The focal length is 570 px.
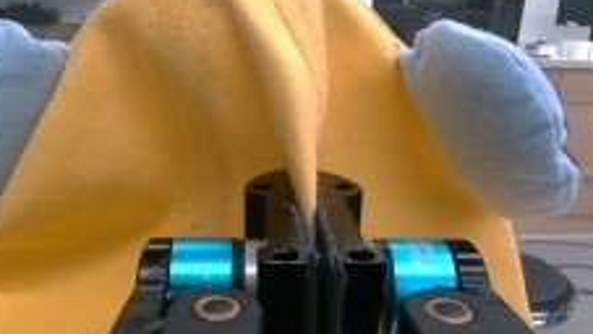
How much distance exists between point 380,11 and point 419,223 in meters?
1.711

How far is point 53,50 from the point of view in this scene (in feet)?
0.495

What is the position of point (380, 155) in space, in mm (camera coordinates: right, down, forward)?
(23, -3, 166)

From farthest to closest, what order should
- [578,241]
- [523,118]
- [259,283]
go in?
[578,241] > [523,118] > [259,283]

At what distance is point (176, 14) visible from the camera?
0.477ft

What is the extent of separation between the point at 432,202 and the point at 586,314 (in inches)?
92.08

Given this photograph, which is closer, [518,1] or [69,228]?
[69,228]

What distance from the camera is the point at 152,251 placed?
87 millimetres

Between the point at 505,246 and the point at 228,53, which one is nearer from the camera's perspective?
the point at 228,53

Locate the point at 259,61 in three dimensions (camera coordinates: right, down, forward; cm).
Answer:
(-0.9, -2.5, 13.7)

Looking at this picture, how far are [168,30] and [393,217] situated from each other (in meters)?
0.081

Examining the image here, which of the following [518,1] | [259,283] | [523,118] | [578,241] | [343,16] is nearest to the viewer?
[259,283]

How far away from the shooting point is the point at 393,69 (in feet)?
0.545

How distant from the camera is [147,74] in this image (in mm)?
149

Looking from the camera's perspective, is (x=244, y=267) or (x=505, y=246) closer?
(x=244, y=267)

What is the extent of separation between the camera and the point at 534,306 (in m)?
1.098

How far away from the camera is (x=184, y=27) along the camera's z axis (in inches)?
5.70

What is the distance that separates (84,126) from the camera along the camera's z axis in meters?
0.145

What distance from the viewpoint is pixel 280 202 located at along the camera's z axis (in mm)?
105

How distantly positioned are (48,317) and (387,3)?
1758 mm

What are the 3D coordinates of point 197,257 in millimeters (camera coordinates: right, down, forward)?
(-15, 14, 86)

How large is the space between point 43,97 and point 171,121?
3.6cm

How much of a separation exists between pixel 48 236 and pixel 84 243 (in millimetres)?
10
